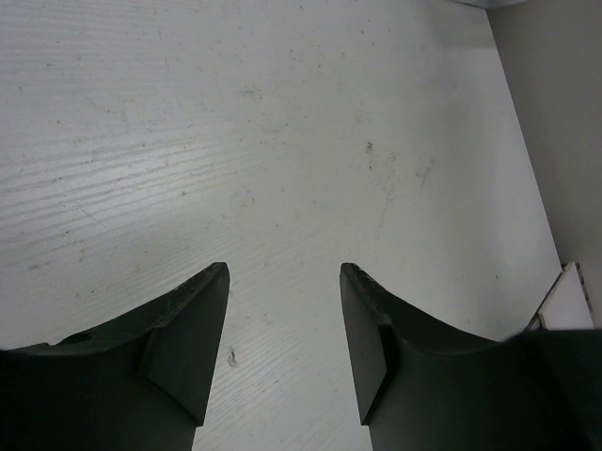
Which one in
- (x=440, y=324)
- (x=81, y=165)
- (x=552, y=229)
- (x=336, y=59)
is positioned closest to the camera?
(x=440, y=324)

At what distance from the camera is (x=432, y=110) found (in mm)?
386

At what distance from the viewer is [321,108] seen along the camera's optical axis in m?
0.28

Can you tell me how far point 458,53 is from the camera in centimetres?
44.8

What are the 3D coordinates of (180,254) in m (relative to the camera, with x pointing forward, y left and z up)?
(0.193, 0.060, -0.012)

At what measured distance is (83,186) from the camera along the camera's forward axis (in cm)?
16.8

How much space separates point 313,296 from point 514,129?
1.540 ft

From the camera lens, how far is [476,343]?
67 millimetres

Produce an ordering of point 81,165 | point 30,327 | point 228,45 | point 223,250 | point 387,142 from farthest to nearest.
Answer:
point 387,142 > point 228,45 > point 223,250 > point 81,165 > point 30,327

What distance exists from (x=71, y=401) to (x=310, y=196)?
0.21 metres

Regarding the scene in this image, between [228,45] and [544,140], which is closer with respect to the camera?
[228,45]

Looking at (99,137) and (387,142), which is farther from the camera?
(387,142)

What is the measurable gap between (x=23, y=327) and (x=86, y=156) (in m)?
0.08

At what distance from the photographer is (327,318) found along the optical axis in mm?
251

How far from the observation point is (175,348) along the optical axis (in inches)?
3.49

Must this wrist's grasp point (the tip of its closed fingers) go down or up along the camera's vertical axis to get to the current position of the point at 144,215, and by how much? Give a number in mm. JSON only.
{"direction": "up", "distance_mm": 24}

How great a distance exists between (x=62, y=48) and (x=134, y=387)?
0.17 metres

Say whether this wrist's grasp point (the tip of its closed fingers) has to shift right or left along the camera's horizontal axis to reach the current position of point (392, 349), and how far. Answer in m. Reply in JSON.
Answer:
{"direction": "right", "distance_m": 0.024}

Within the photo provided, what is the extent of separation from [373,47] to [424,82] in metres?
0.08

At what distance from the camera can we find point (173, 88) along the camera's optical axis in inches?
8.01

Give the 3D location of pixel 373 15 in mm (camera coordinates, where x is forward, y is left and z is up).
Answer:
(341, -75, 202)

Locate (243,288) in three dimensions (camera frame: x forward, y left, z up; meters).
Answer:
(0.213, 0.029, -0.034)

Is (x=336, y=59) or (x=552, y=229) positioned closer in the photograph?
(x=336, y=59)

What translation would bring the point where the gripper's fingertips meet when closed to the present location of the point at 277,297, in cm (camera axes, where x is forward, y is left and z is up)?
(7.8, 0.5, -2.5)

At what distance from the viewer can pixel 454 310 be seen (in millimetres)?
355

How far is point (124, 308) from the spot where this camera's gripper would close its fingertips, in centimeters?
8.1

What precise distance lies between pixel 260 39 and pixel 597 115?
535 millimetres
